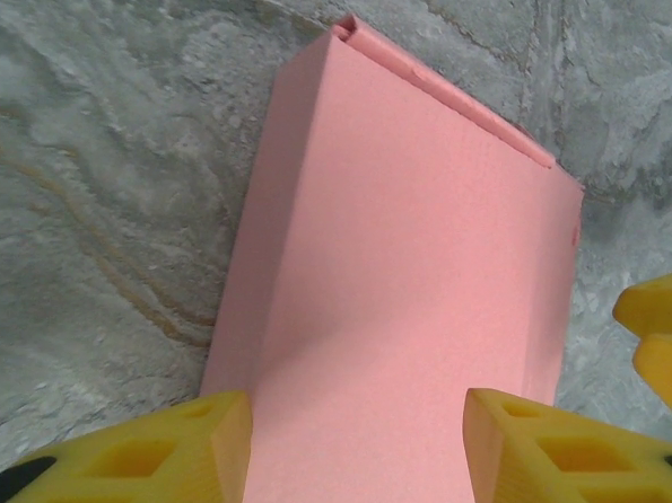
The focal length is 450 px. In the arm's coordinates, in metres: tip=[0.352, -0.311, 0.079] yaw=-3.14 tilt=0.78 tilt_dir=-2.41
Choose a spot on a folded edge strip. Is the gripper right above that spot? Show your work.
Folded edge strip: at (446, 90)
Spot straight below the gripper: (309, 394)
Gap right in the image ~ 0.043 m
Gap up in the image ~ 0.084 m
Image right, in the arm's axes = (cos(yaw), sin(yaw)) = (cos(-3.14), sin(-3.14)) = (-1.000, -0.002)
Image up, in the arm's axes = (-sin(yaw), cos(yaw)) = (0.002, -1.000)
Move = gap right * image right + gap up * image up = 0.043 * (-1.000, -0.002) + 0.084 * (0.002, -1.000) = (-0.043, -0.084) m
Goal = tip + move = (0.352, -0.311) + (-0.043, -0.084) = (0.309, -0.395) m
Distance to move = sqrt((-0.043)**2 + (-0.084)**2) = 0.094 m
Lined up (within 0.02 m)? 0.094 >= 0.02, so no
